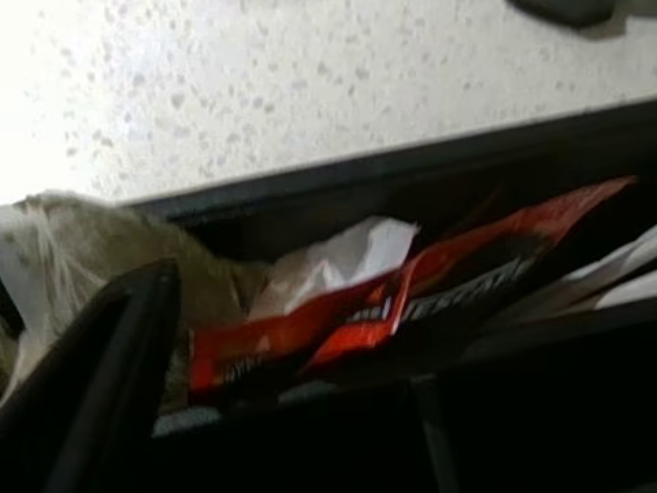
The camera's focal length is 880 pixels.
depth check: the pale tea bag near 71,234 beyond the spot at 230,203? No
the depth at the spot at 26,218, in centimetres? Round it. Looks like 14 centimetres.
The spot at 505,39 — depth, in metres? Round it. Depth: 0.30 metres.
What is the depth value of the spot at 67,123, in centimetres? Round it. Depth: 28 centimetres.
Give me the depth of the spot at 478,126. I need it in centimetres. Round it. I'd estimate 28 centimetres.
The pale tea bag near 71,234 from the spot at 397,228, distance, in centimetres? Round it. That's roughly 6 centimetres.
